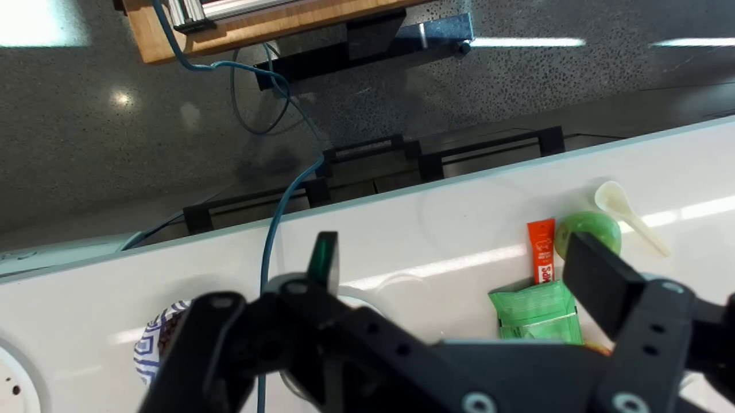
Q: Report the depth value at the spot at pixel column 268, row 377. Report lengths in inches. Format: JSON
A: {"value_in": 22.1}
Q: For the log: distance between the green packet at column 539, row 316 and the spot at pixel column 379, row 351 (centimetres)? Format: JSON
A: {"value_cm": 49.7}
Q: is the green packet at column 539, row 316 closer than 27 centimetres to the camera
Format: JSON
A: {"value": false}
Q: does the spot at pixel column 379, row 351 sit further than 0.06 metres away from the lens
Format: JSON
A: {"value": true}
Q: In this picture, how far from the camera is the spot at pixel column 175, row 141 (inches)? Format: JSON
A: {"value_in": 51.3}
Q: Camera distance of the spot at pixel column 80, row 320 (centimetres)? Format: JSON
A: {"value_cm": 53.2}
